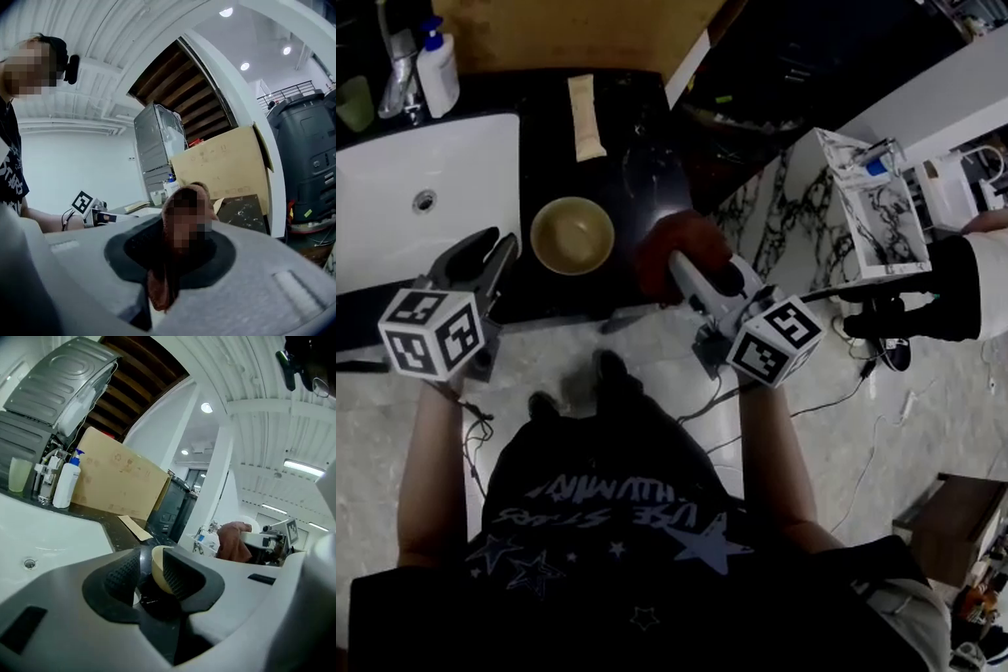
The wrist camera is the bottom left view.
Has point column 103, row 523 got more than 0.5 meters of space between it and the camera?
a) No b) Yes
a
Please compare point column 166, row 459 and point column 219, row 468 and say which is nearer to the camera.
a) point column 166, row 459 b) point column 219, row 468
a
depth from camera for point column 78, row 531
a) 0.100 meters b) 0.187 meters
b
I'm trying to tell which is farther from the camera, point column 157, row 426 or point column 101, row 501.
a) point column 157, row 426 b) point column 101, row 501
a
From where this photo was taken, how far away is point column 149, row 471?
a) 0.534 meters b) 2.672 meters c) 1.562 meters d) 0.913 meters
a
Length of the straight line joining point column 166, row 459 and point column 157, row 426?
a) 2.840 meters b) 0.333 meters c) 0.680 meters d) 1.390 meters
c
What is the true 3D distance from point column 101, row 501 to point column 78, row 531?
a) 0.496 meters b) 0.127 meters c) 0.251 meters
c
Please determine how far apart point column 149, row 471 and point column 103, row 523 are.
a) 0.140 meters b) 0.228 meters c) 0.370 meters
c
